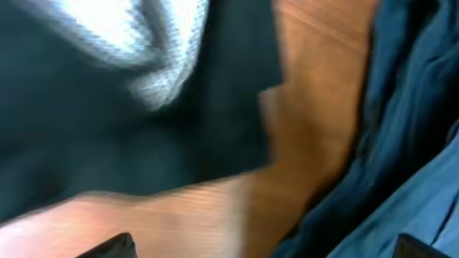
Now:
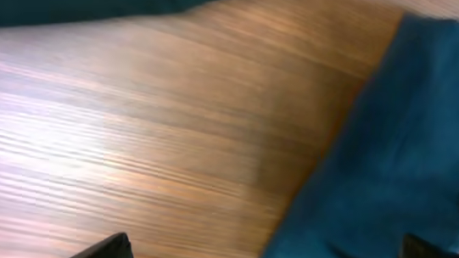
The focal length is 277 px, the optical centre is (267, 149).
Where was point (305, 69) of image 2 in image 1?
[276, 221]
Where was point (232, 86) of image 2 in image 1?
out of view
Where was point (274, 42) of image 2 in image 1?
[239, 200]
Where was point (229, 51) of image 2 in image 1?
[181, 221]
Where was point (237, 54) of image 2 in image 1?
[192, 223]
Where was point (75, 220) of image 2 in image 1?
out of view
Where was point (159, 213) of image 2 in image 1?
out of view
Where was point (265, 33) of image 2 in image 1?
[228, 193]
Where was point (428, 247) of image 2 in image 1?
on the gripper
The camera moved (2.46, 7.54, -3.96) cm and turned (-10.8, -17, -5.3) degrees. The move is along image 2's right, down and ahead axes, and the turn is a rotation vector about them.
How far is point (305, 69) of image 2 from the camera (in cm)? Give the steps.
Match in image 1: (276, 221)
Lens distortion: small
Without the rotation = (276, 221) rotated by (10.8, 17, 5.3) degrees = (355, 174)
Shift in y = 174 − 69 = 105 px
Pixels from centre = 174 − 149 = 25 px
Depth = (focal length × move down − pixels from centre × move ahead) / shift = (277 × 7.54 − 25 × (-3.96)) / 105 = (2088.58 − (-99)) / 105 = 2187.58 / 105 = 20.8 cm
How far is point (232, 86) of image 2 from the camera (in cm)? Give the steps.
Match in image 1: out of view, so can't triangulate
Depth by eye ≈ 20.5 cm
